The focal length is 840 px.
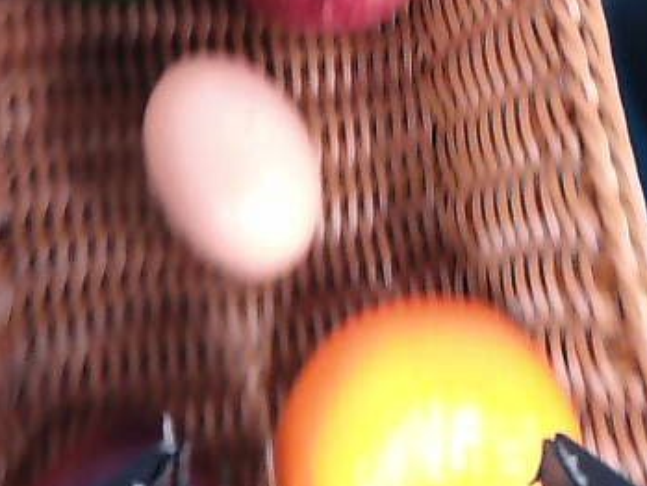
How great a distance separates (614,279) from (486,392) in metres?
0.05

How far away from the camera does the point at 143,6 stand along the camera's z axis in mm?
258

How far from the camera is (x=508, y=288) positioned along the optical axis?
24.3cm

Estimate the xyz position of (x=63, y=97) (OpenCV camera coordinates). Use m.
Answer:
(-0.074, -0.042, 0.248)

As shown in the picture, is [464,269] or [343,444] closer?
[343,444]

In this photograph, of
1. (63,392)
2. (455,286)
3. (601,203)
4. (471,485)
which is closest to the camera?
(471,485)

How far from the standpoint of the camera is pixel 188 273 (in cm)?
24.7

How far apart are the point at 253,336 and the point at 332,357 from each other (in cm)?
4.8

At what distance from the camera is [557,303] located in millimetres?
228

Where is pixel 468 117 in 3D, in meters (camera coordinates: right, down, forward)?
(0.044, -0.038, 0.252)

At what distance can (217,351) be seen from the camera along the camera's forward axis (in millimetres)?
247

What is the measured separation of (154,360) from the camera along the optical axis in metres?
0.24

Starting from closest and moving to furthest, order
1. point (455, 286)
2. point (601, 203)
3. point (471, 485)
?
point (471, 485), point (601, 203), point (455, 286)

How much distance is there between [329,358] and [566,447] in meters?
0.09

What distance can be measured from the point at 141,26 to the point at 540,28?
0.12 meters

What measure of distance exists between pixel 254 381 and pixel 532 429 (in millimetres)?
88

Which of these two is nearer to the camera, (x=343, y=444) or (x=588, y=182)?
(x=343, y=444)

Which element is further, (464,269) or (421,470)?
(464,269)

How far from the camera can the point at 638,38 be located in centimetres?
29.1

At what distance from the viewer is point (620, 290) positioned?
213 millimetres

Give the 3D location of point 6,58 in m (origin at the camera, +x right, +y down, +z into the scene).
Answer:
(-0.090, -0.052, 0.248)

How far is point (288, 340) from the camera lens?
0.25 meters
